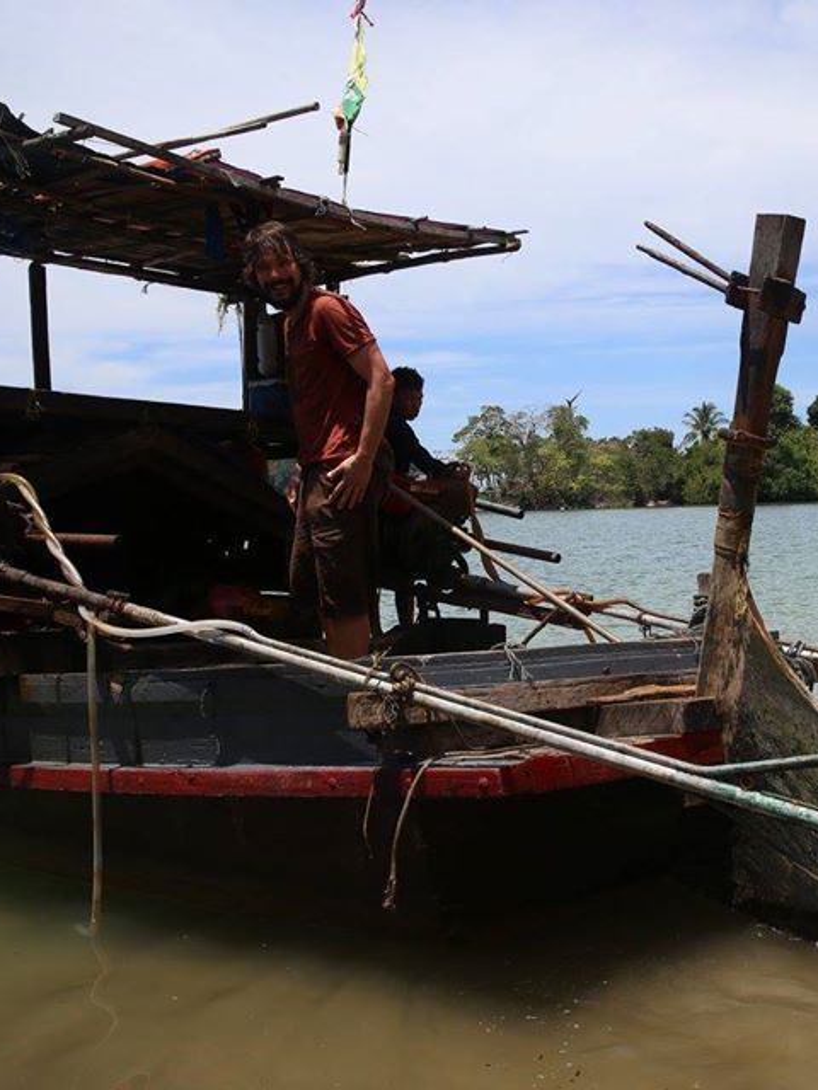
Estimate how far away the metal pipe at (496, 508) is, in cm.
759.4
